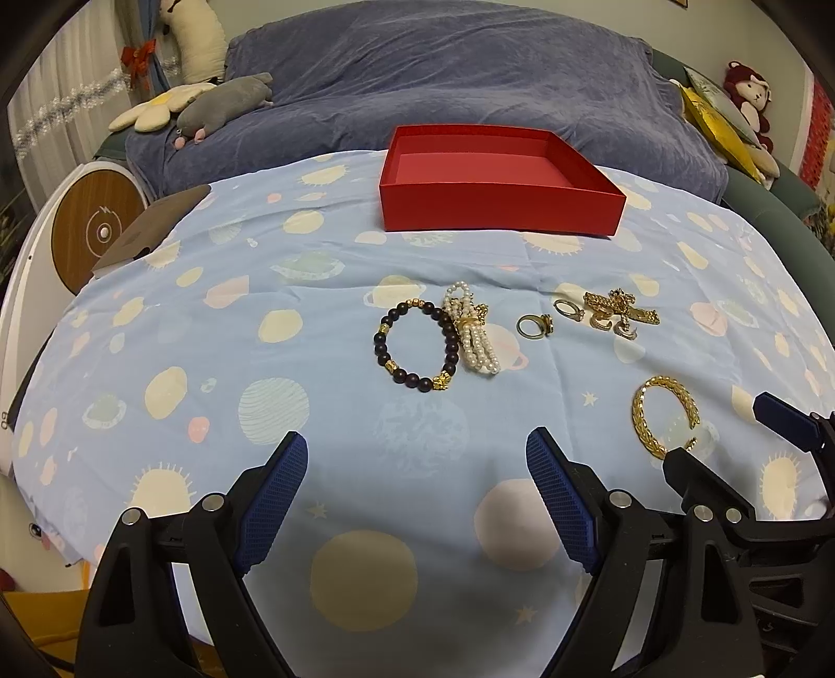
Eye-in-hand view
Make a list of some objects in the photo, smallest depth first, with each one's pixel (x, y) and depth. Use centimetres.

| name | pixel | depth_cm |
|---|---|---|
| gold ring | [640, 425] | 16.3 |
| dark beaded bracelet | [412, 380] | 18.9 |
| pearl bracelet | [469, 318] | 20.6 |
| gold ring | [544, 322] | 21.2 |
| gold earring | [622, 328] | 21.3 |
| gold earring | [599, 320] | 21.9 |
| red box | [451, 177] | 37.2 |

